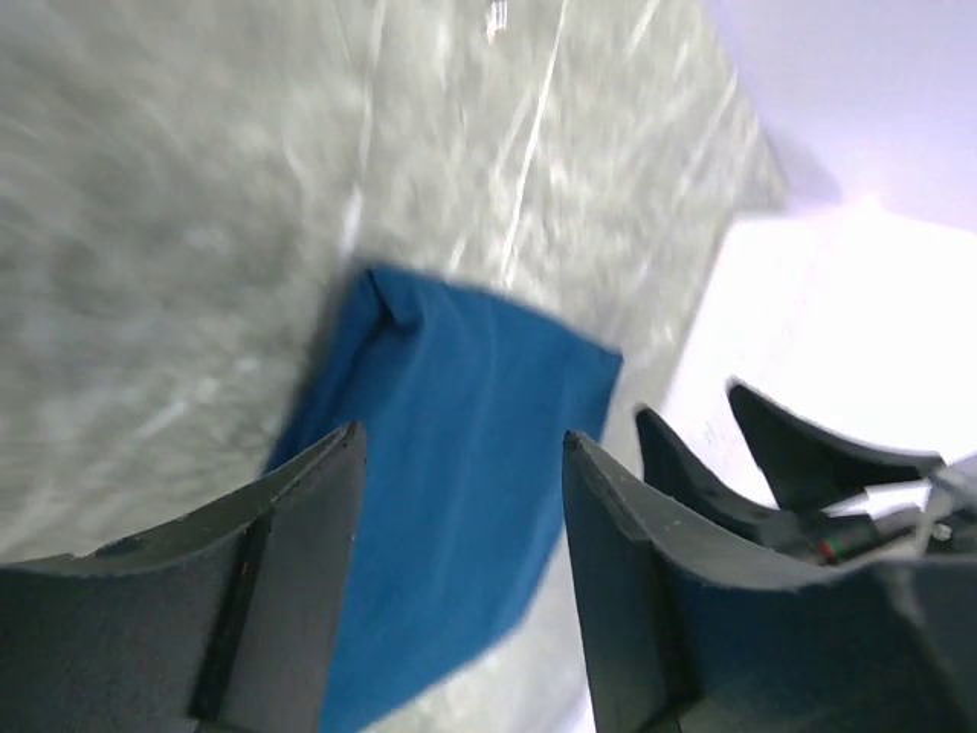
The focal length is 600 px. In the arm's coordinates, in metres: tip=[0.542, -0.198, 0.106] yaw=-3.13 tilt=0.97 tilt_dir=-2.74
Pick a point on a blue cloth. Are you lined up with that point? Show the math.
Blue cloth: at (466, 385)
Going straight down, the gripper lands at: (258, 339)
Gap right in the picture ≈ 0.084 m
Gap up in the picture ≈ -0.055 m
Picture right, in the arm's axes = (cos(yaw), sin(yaw)) = (cos(-3.13), sin(-3.13)) = (-1.000, -0.012)
Picture up, in the arm's axes = (-sin(yaw), cos(yaw)) = (0.012, -1.000)
Move = gap right × picture right + gap up × picture up = 0.084 × (-1.000, -0.012) + (-0.055) × (0.012, -1.000) = (-0.085, 0.054) m
New position = tip + move = (0.542, -0.198) + (-0.085, 0.054) = (0.457, -0.144) m
Distance to move = √((-0.085)² + 0.054²) = 0.101 m
Lined up (within 0.02 m)? 0.101 ≥ 0.02, so no
